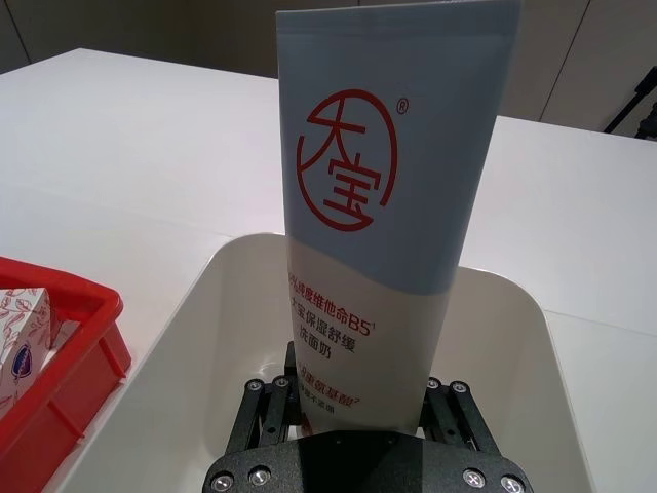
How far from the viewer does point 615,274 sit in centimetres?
42.5

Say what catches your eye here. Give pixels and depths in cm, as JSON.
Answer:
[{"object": "tube", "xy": [385, 205], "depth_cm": 9.2}]

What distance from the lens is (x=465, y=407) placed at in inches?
5.49

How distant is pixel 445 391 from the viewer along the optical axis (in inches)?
5.73

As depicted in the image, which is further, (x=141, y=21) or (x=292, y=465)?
(x=141, y=21)

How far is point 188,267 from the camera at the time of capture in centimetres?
40.2

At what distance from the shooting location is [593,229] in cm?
48.4

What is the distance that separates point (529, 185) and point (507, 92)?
1670 millimetres

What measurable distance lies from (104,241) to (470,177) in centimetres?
42.8

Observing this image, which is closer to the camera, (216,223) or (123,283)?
(123,283)

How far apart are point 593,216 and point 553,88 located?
171.8 centimetres

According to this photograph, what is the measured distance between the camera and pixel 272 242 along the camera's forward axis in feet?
0.853

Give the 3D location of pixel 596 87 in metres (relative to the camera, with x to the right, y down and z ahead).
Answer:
(1.234, -0.730, 1.832)

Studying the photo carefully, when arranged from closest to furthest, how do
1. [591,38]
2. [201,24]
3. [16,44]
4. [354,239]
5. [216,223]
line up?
[354,239] < [216,223] < [16,44] < [591,38] < [201,24]

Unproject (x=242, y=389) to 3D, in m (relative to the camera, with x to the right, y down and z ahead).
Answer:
(-0.062, 0.105, 0.296)

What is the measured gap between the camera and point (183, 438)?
0.239 metres

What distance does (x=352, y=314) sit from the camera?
0.355ft

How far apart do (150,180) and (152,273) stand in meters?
0.173
